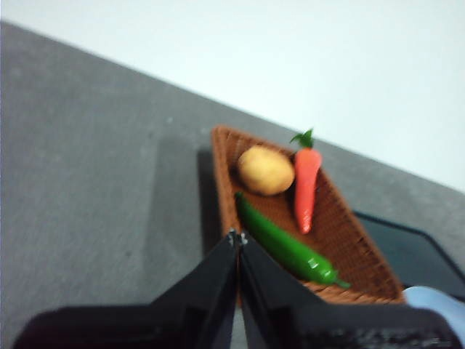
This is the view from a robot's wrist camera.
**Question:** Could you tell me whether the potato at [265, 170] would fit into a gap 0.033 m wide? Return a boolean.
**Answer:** False

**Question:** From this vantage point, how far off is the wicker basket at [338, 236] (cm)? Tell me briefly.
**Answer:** In camera coordinates, the wicker basket at [338, 236] has a depth of 41.5 cm.

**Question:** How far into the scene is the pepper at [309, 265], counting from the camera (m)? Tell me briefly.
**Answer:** The estimated depth of the pepper at [309, 265] from the camera is 0.343 m.

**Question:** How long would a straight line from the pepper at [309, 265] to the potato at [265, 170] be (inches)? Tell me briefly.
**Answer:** distance from the pepper at [309, 265] to the potato at [265, 170] is roughly 5.5 in

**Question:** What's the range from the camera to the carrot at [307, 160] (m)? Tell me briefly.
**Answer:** The carrot at [307, 160] lies at roughly 0.490 m from the camera.

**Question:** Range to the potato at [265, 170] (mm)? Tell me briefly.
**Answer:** The potato at [265, 170] appears at a camera distance of 432 mm.

